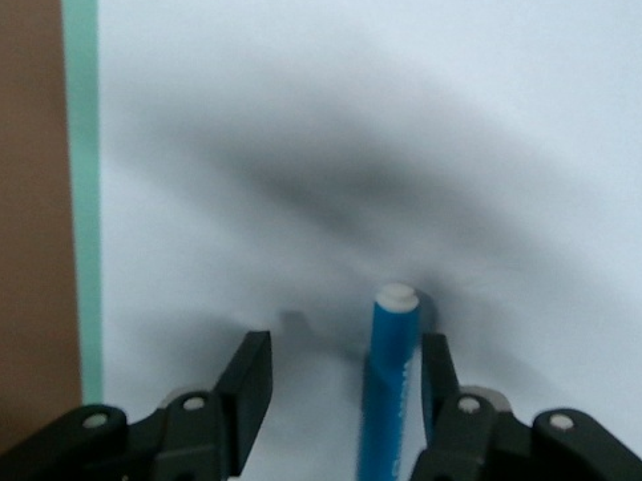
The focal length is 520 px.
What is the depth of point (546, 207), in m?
0.182
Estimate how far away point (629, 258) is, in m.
0.186
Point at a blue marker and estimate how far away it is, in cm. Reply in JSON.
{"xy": [388, 388], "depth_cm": 18.1}
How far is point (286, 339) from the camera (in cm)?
18.9
